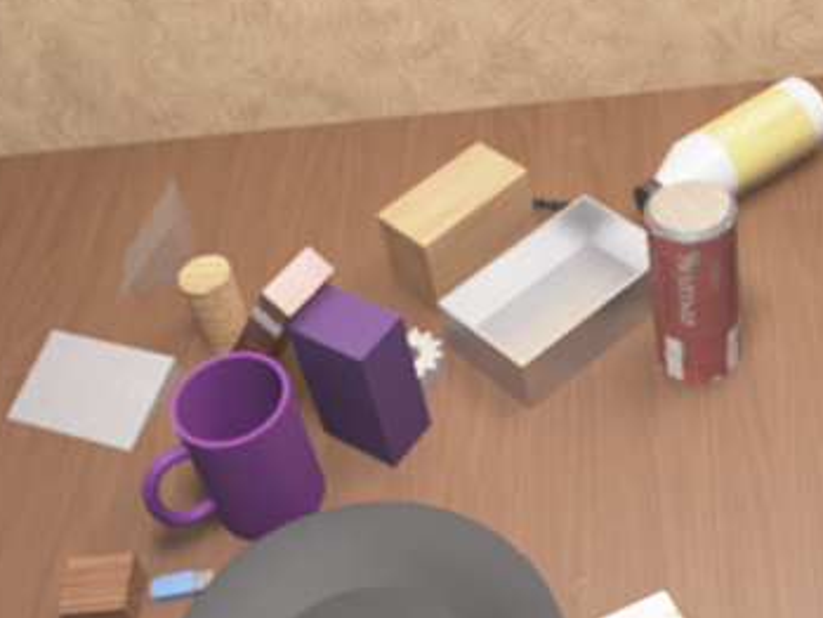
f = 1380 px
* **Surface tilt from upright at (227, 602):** 71 degrees
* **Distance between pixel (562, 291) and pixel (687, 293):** 15.0cm
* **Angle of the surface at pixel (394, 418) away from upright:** 0 degrees
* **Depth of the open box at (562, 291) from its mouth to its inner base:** 4.2cm
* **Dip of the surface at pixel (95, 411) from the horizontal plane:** 13 degrees
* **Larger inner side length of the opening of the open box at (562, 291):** 13.2cm
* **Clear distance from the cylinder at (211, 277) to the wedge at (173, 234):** 5.4cm
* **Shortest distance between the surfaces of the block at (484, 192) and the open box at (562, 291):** 2.2cm
